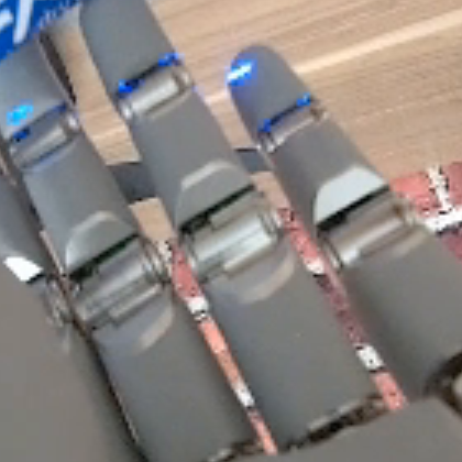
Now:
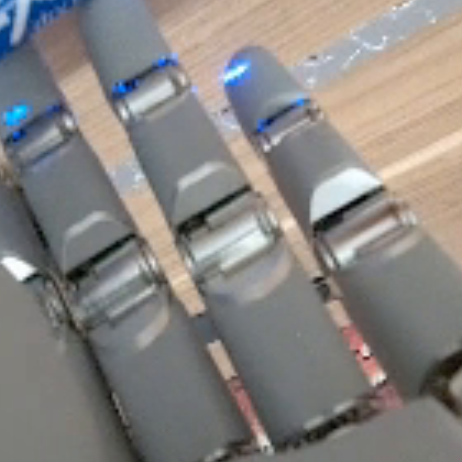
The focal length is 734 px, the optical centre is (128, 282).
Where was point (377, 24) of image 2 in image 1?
out of view
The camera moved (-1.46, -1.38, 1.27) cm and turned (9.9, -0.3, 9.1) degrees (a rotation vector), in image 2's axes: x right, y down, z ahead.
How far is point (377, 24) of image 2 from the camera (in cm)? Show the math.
In image 1: out of view, so can't triangulate
Depth by eye ~ 26.3 cm
